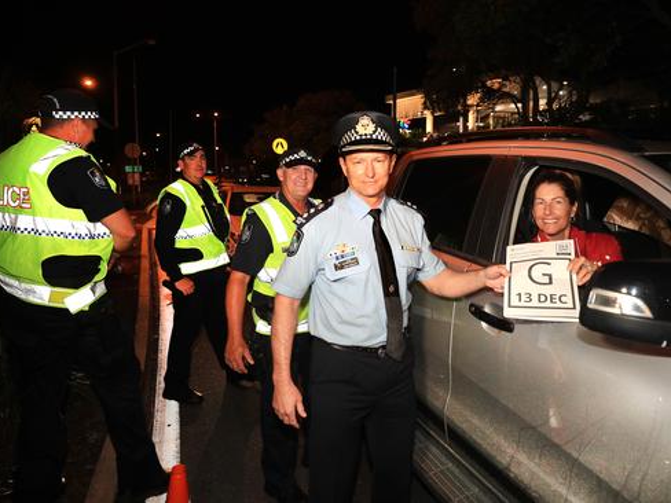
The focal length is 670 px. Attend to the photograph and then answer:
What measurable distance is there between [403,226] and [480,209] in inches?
24.5

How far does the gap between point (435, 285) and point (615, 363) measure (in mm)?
865

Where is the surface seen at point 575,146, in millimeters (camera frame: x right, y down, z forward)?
(926, -406, 2554)

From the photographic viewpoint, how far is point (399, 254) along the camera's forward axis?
2.49m

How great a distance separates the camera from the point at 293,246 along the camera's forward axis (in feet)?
7.97

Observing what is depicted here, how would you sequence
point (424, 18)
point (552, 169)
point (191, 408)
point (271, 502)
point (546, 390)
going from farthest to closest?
point (424, 18) → point (191, 408) → point (271, 502) → point (552, 169) → point (546, 390)

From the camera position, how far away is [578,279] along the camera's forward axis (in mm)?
2225

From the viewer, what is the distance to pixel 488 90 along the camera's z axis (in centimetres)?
2719

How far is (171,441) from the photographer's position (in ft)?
14.6

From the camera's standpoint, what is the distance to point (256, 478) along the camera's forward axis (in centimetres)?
389

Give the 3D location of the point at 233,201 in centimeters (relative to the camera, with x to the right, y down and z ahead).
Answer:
(-164, -81, 1093)

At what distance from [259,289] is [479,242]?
1.20 meters

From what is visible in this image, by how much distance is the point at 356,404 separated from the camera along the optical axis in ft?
8.01

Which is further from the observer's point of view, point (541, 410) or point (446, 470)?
point (446, 470)

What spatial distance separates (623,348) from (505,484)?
2.99 feet

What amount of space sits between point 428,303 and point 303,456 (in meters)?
1.39

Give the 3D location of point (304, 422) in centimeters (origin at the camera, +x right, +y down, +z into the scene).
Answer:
(-19, 105, 416)

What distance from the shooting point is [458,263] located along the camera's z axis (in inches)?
125

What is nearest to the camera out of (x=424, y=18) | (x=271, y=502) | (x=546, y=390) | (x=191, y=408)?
(x=546, y=390)

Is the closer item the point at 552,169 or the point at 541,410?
the point at 541,410

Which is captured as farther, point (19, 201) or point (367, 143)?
point (19, 201)

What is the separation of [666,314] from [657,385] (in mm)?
330

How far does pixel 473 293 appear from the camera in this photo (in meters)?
2.78
